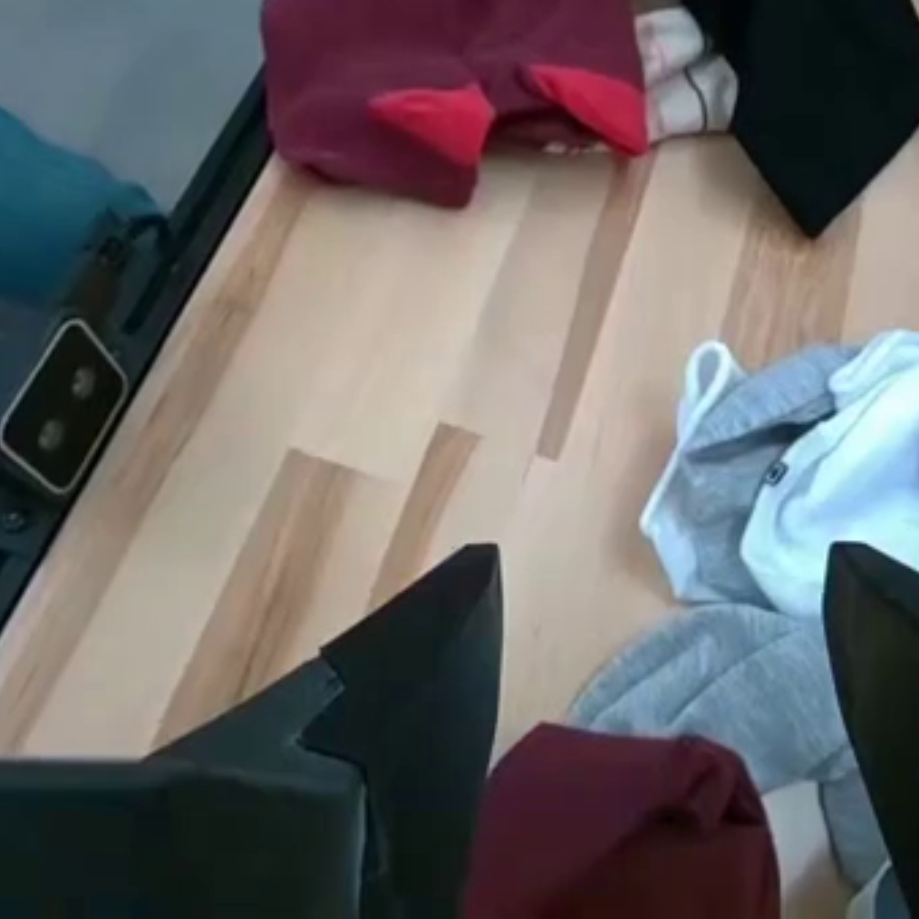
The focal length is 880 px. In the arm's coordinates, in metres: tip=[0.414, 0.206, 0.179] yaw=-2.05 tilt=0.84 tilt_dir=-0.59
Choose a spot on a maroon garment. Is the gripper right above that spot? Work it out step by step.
Maroon garment: at (618, 825)
Spot straight below the gripper: (553, 740)
Error right in the image ≈ 0.014 m
Error up in the image ≈ -0.021 m
Image right, in the arm's axes = (cos(yaw), sin(yaw)) = (cos(-2.05), sin(-2.05)) = (-0.461, -0.887)
Image up, in the arm's axes = (-sin(yaw), cos(yaw)) = (0.887, -0.461)
Move = error right × image right + error up × image up = 0.014 × (-0.461, -0.887) + (-0.021) × (0.887, -0.461) = (-0.025, -0.003) m
Goal = tip + move = (0.414, 0.206) + (-0.025, -0.003) = (0.389, 0.203) m
Distance to move = √((-0.025)² + (-0.003)²) = 0.025 m
Lined up (within 0.02 m)? 0.025 ≥ 0.02, so no
